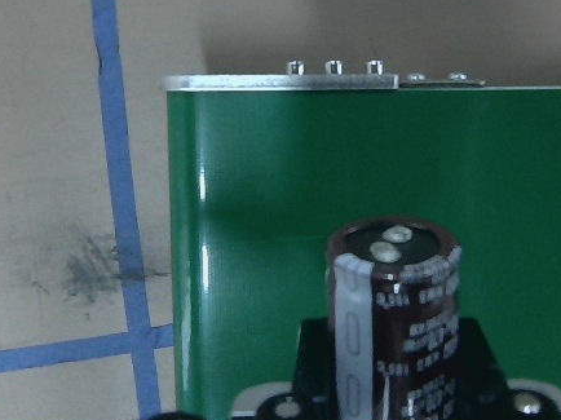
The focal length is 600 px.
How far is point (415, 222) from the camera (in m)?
0.15
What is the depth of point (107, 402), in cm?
27.6
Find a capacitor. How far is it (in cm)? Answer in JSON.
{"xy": [394, 327], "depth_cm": 13.0}
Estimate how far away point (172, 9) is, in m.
0.27
